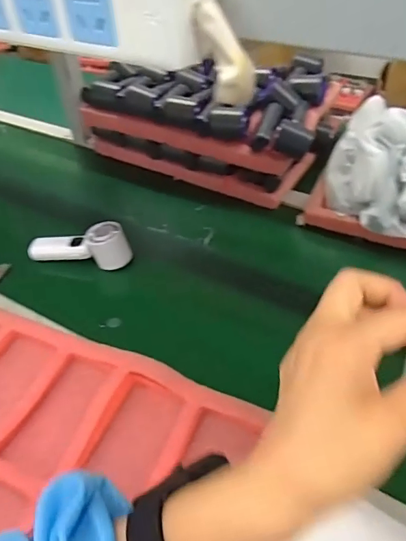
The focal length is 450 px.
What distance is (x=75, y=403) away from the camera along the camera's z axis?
0.505 m

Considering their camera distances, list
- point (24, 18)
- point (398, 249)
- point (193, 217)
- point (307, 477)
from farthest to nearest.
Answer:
point (193, 217)
point (398, 249)
point (24, 18)
point (307, 477)

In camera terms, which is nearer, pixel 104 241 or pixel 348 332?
pixel 348 332

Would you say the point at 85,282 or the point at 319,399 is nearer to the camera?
the point at 319,399

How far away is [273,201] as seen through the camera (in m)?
0.800

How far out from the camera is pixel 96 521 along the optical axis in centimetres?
26.6

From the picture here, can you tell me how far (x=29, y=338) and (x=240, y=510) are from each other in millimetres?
432

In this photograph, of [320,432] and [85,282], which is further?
[85,282]

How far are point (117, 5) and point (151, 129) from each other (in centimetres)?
61.3

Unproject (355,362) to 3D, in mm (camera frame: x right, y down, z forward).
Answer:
(73, 44, 218)

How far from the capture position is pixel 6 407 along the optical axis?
0.509m

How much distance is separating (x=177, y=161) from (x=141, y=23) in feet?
2.036

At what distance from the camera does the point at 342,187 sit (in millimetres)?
732

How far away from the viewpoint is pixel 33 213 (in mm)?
922

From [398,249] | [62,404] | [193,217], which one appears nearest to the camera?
[62,404]

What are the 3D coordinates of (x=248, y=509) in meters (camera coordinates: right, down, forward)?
(0.022, 0.115, 0.220)

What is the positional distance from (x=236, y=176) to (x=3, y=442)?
566mm

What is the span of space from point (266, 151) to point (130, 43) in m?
0.538

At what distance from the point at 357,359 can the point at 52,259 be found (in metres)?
0.580

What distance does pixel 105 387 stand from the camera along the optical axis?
1.684 ft

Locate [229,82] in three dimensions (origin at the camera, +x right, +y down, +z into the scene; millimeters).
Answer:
(14, -97, 228)

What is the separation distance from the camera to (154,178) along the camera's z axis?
2.966 feet

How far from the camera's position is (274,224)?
760 millimetres
